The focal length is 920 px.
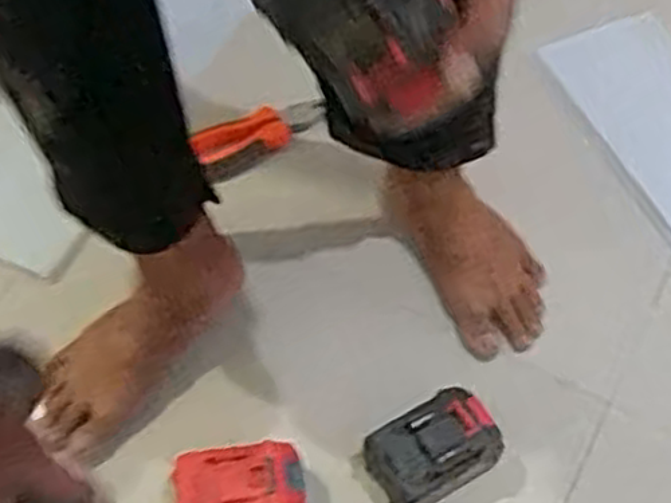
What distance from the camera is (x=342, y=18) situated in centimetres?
47.4

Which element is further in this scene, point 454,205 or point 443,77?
point 454,205

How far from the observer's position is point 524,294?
3.088 ft

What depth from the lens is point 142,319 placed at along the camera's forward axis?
912mm

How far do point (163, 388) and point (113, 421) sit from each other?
58 millimetres

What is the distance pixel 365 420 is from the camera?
90.2 centimetres

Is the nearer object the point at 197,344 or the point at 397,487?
the point at 397,487

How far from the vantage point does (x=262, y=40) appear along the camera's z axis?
4.413 feet

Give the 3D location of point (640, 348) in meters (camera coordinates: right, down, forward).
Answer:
(0.321, 0.102, 0.974)

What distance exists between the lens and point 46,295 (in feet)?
3.309

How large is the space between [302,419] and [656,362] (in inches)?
14.77

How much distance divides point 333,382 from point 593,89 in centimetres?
51.9

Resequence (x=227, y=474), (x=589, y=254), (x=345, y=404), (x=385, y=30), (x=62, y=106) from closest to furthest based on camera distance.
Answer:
(x=385, y=30)
(x=62, y=106)
(x=227, y=474)
(x=345, y=404)
(x=589, y=254)

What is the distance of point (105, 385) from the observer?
0.870 meters

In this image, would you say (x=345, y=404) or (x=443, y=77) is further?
(x=345, y=404)

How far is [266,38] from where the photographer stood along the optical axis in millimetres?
1344

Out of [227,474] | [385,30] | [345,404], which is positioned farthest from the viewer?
[345,404]

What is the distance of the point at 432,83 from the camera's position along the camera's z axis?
46.8 cm

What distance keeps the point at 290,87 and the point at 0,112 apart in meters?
0.423

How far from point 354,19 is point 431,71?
0.047 metres

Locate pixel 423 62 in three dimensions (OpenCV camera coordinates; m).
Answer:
(0.043, -0.093, 0.461)

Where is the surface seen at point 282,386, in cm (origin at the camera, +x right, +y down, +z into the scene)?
(-5.3, 13.5, 91.0)

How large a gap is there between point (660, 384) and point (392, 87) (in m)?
0.603
